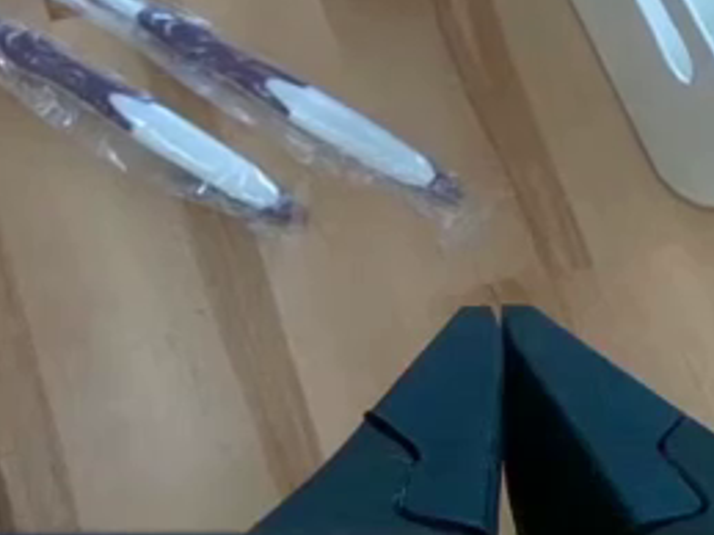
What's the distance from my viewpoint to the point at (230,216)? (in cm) 28.7
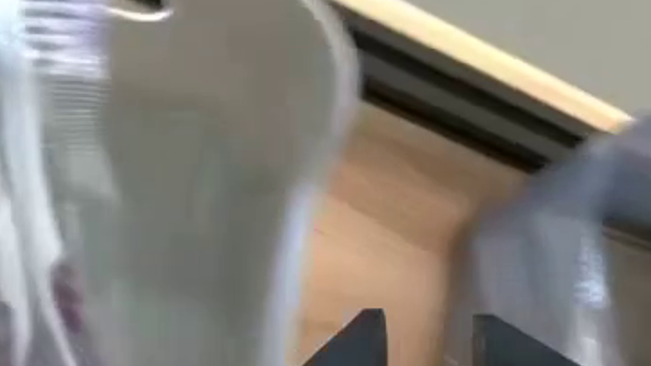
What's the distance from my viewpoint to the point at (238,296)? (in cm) 18.1
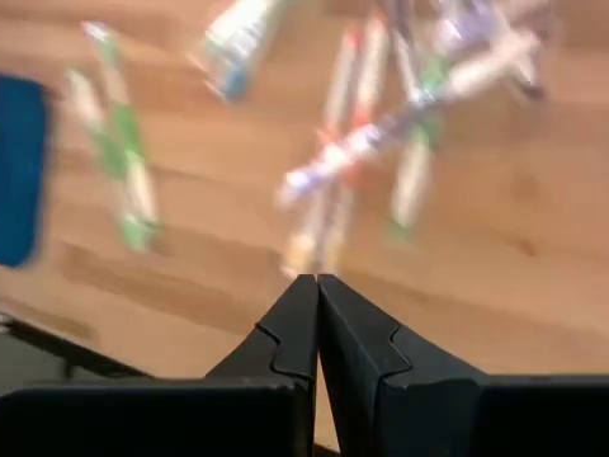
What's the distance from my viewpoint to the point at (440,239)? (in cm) 28.6
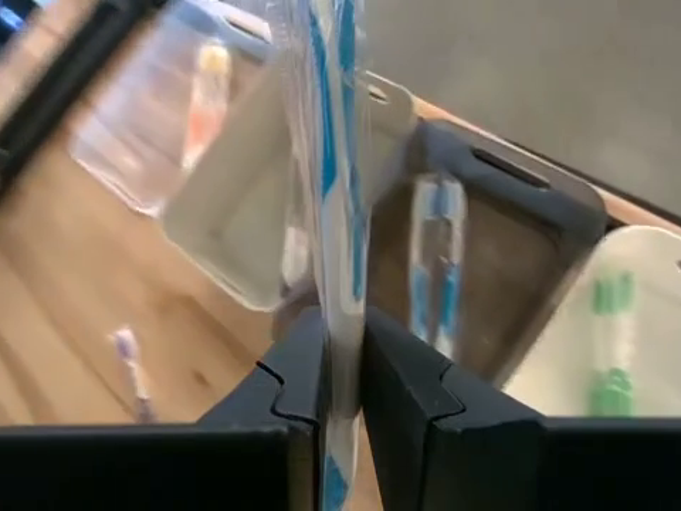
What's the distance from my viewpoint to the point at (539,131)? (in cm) 38.2
